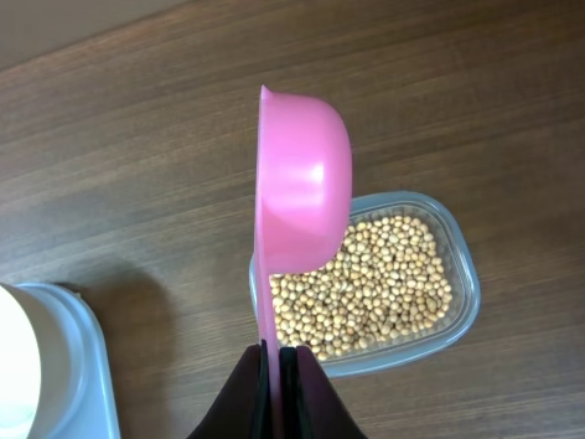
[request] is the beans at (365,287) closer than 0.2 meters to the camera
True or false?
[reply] False
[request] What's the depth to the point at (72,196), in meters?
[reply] 0.415 meters
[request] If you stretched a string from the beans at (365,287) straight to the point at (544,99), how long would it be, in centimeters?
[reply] 24.8 centimeters
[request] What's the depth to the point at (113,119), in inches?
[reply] 16.8 inches
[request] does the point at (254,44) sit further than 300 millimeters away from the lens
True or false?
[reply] True
